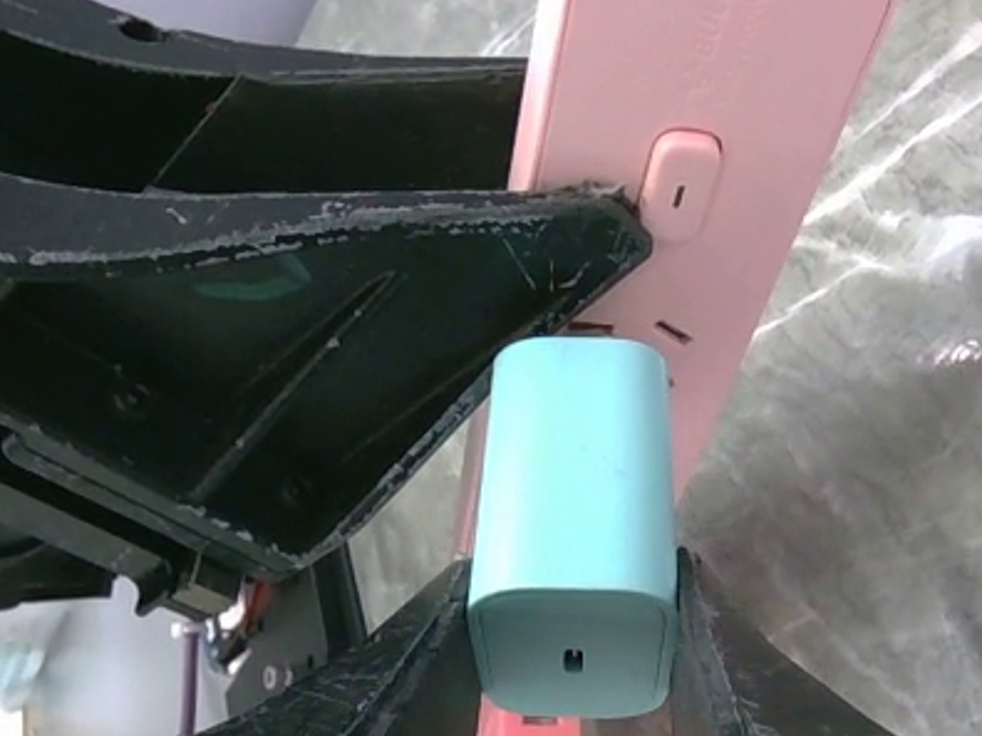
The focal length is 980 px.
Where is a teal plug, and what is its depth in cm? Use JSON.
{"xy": [574, 556], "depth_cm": 12.1}
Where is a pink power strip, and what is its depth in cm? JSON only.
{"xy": [717, 3], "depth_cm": 12.2}
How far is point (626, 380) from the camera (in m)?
0.138
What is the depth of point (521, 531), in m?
0.124
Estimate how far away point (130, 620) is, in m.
0.624
